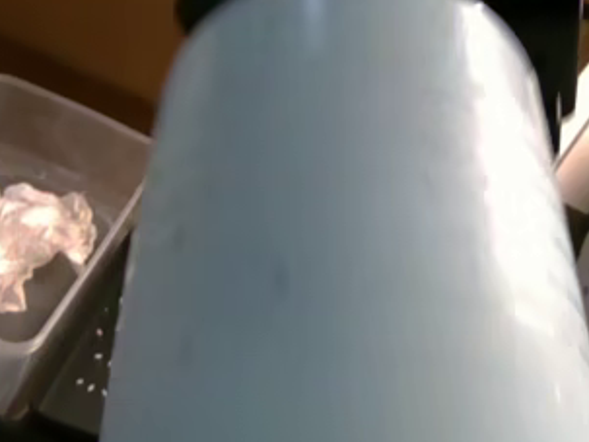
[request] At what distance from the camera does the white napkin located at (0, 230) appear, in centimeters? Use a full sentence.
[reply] From where the picture was taken, the white napkin located at (0, 230) is about 60.0 centimeters away.
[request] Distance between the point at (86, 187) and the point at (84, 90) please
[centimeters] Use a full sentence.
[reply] The vector from the point at (86, 187) to the point at (84, 90) has a length of 24.4 centimeters.
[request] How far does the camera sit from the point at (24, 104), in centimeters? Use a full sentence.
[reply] In this image, the depth of the point at (24, 104) is roughly 69.2 centimeters.
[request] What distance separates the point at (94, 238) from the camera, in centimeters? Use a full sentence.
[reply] The point at (94, 238) sits 67.3 centimeters from the camera.
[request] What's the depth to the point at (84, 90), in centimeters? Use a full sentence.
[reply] The point at (84, 90) lies at roughly 91.9 centimeters from the camera.
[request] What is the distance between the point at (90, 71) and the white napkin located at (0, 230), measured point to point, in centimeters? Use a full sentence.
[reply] The distance from the point at (90, 71) to the white napkin located at (0, 230) is 42.8 centimeters.
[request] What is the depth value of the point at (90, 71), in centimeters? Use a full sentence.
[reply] The point at (90, 71) appears at a camera distance of 96.1 centimeters.
